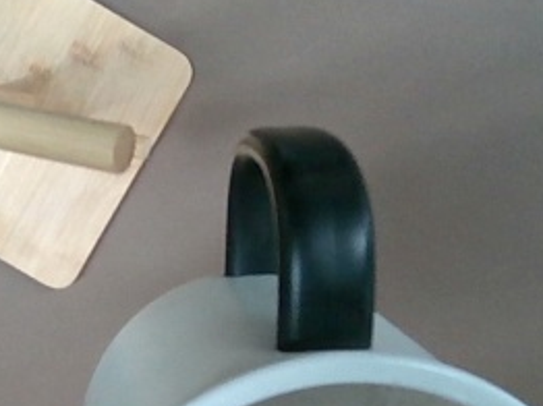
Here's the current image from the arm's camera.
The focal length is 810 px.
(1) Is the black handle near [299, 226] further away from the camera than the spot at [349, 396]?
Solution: No.
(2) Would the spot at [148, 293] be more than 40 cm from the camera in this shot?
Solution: Yes.
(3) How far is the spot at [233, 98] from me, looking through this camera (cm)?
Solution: 49.2
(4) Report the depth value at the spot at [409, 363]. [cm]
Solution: 12.9
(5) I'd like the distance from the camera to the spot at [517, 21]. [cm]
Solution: 50.8
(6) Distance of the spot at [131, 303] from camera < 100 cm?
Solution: Yes.
